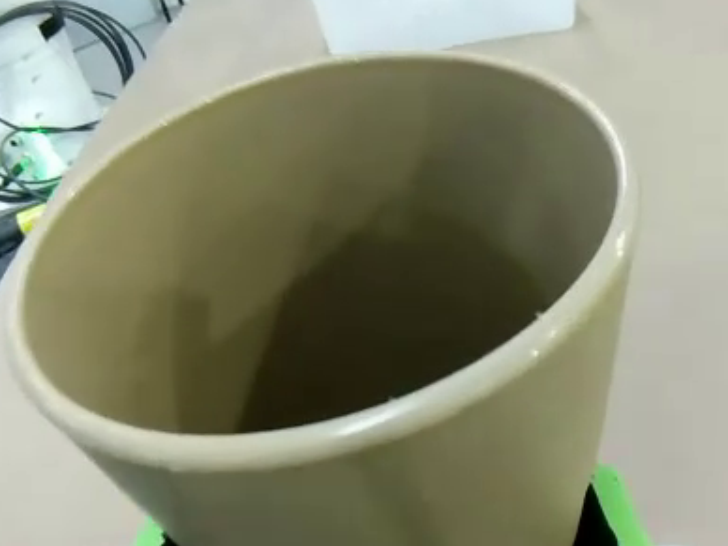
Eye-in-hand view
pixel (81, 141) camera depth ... 30.6 inches
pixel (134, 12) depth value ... 148.6 inches
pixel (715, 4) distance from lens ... 19.6 inches
